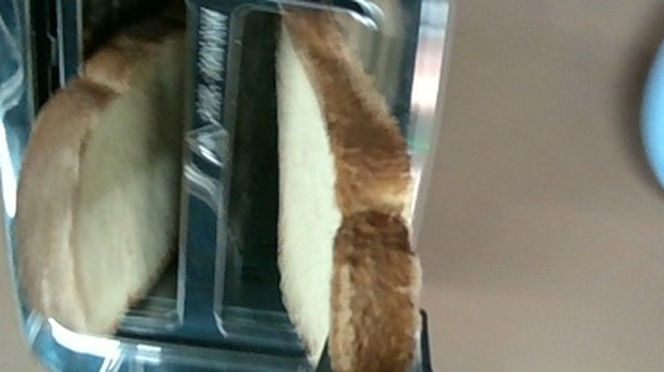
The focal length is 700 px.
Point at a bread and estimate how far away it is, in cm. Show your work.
Location: (95, 210)
Opposite edges: (90, 331), (106, 44)
Span in pixels = √((106 - 90)² + (331 - 44)²) = 287 px
Physical span ≈ 10.1 cm
Depth = focal length · physical span / span in pixels = 700 · 10.1 / 287 = 24.6 cm
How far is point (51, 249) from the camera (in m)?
0.215
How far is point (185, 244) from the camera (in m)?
0.270
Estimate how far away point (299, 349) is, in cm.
28.8
